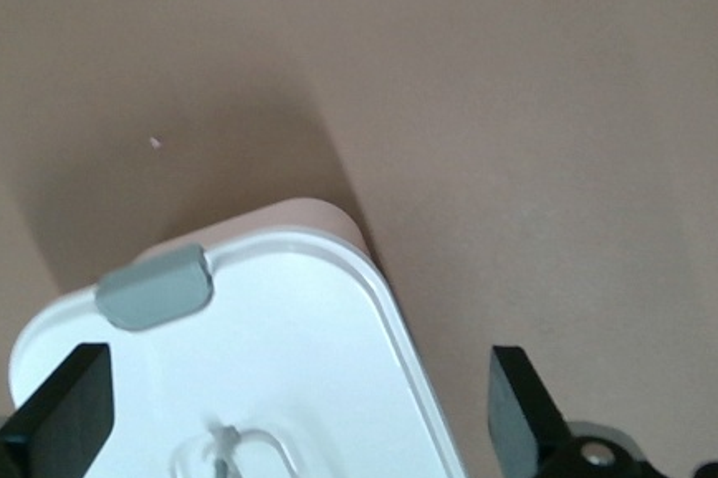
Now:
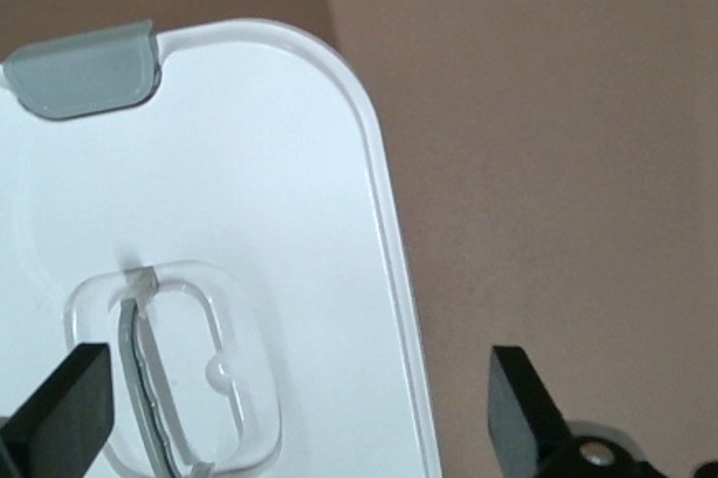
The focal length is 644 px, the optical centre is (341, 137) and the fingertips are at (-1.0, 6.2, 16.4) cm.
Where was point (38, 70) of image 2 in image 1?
[121, 298]
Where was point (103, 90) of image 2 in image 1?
[172, 304]
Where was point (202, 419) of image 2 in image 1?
out of view
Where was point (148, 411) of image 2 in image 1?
out of view
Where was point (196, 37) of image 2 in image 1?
[234, 251]
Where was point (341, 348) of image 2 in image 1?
[390, 463]
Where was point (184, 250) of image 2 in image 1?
[255, 409]
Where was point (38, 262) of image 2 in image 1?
[143, 433]
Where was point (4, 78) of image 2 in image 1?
[95, 306]
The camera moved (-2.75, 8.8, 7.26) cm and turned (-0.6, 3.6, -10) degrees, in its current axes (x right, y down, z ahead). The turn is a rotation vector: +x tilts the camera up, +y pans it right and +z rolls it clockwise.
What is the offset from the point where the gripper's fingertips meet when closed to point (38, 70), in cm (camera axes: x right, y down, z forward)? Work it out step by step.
In image 1: (121, 298)
Lens distortion: small
Corrected for the turn = (121, 298) rotated by (0.6, -3.6, 10) degrees = (51, 250)
Parallax in y = 250 - 70 = 180 px
Pixels from centre = 250 - 137 = 113 px
Depth = (focal length * move down - pixels from centre * move ahead) / parallax = (644 * 8.8 - 113 * 7.26) / 180 = (5667.2 - 820.38) / 180 = 4846.82 / 180 = 26.9 cm
Right of the camera = (x - centre x) * depth / focal length = (38 - 341) * 26.9 / 644 = -12.7 cm
Down from the camera = (y - centre y) * depth / focal length = (70 - 137) * 26.9 / 644 = -2.8 cm
Offset = (right, down, depth) - fingertips = (-12.7, -2.8, 26.9) - (-1.0, 6.2, 16.4) = (-11.7, -9.0, 10.5) cm
If I closed now, would that point be between the fingertips? no
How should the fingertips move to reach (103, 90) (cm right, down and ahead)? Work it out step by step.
In image 1: (172, 304)
Lens distortion: small
Corrected for the turn = (172, 304) rotated by (0.6, -3.6, 10) degrees = (102, 264)
Parallax in y = 264 - 90 = 174 px
Pixels from centre = 264 - 137 = 127 px
Depth = (focal length * move down - pixels from centre * move ahead) / parallax = (644 * 8.8 - 127 * 7.26) / 174 = (5667.2 - 922.02) / 174 = 4745.18 / 174 = 27.3 cm
Right of the camera = (x - centre x) * depth / focal length = (103 - 341) * 27.3 / 644 = -10.1 cm
Down from the camera = (y - centre y) * depth / focal length = (90 - 137) * 27.3 / 644 = -2.0 cm
Offset = (right, down, depth) - fingertips = (-10.1, -2.0, 27.3) - (-1.0, 6.2, 16.4) = (-9.1, -8.2, 10.9) cm
If I closed now, would that point be between the fingertips? no
